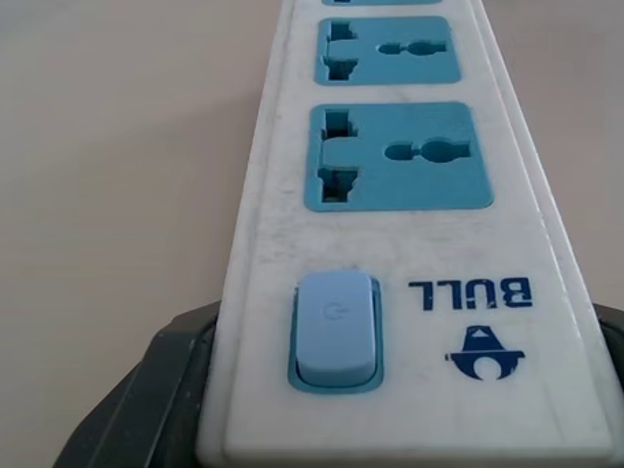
At what distance from the camera does the pale blue switch appear? 2.8 in
Give your best guess for how wide the pale blue switch is. 0.4 in
